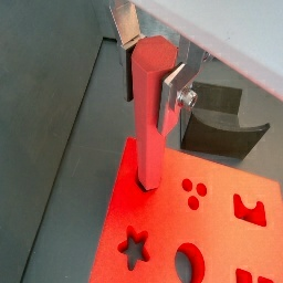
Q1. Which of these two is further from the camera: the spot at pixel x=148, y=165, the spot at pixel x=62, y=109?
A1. The spot at pixel x=62, y=109 lies farther out.

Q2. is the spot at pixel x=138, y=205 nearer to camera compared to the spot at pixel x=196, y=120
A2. yes

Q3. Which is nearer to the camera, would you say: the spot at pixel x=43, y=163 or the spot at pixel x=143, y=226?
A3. The spot at pixel x=143, y=226 is in front.

